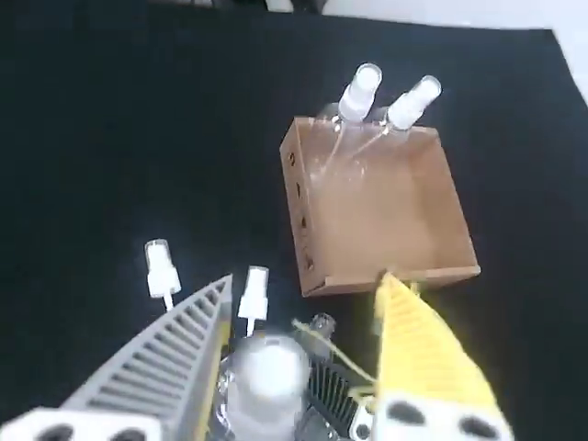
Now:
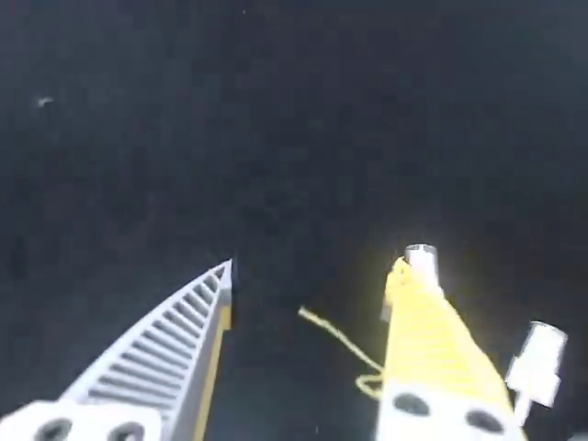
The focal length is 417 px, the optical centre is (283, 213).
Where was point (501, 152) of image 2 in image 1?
[207, 153]
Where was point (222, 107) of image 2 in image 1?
out of view
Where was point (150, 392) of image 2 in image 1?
on the gripper
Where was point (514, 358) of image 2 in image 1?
[244, 295]
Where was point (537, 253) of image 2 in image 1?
[246, 218]
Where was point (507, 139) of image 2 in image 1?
[210, 142]
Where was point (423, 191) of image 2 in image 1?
[154, 200]
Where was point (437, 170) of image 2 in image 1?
[162, 180]
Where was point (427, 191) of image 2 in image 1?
[157, 198]
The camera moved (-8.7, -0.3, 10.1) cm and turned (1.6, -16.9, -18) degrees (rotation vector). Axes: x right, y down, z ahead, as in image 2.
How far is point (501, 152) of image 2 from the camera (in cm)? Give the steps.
In image 1: (207, 153)
Lens distortion: small
With the camera's turn undone = (207, 153) rotated by (-1.6, 16.9, 18) degrees = (349, 164)
Parallax in x = 349 - 501 = -152 px
Pixels from centre = 349 - 283 = 66 px
Depth = (focal length * move right - pixels from centre * move ahead) / parallax = (417 * (-8.7) - 66 * 10.1) / (-152) = (-3627.9 - 666.6) / (-152) = -4294.5 / (-152) = 28.3 cm
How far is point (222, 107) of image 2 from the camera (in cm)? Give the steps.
In image 1: out of view, so can't triangulate
Depth by eye: about 27.3 cm
